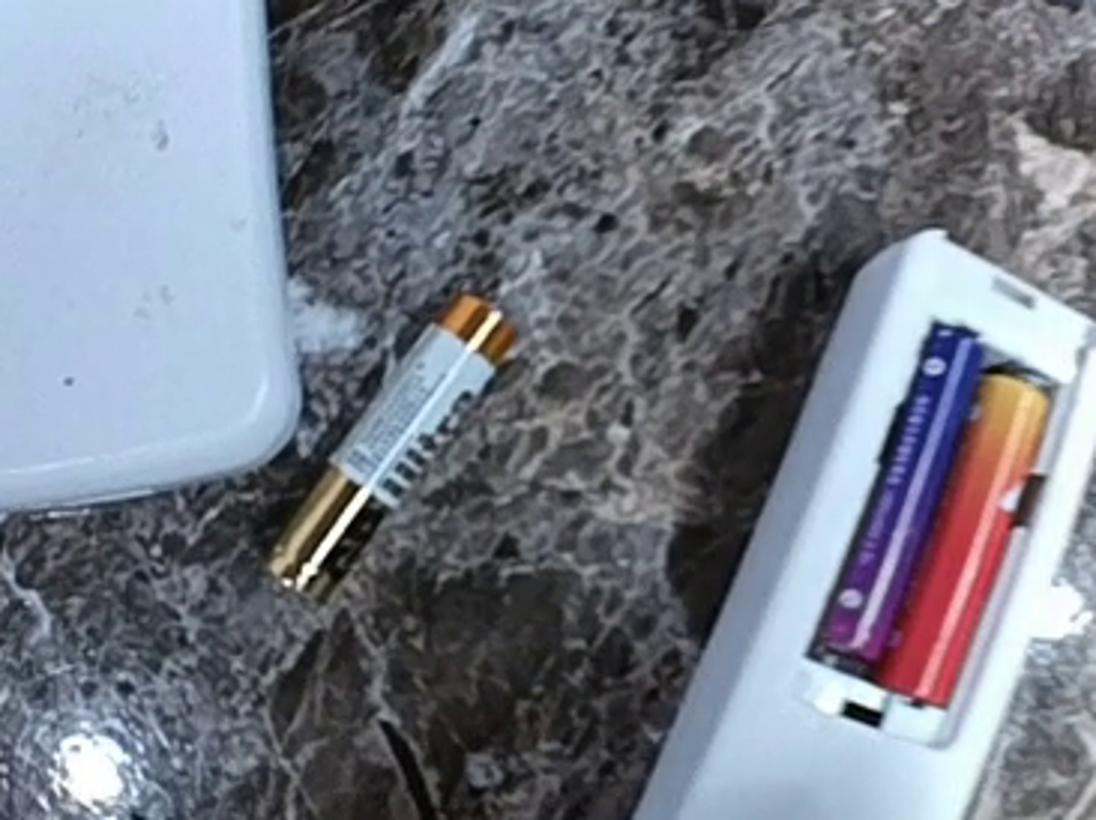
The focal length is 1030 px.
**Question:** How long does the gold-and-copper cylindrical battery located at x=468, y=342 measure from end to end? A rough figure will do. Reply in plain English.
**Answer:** My estimate is 42 mm.

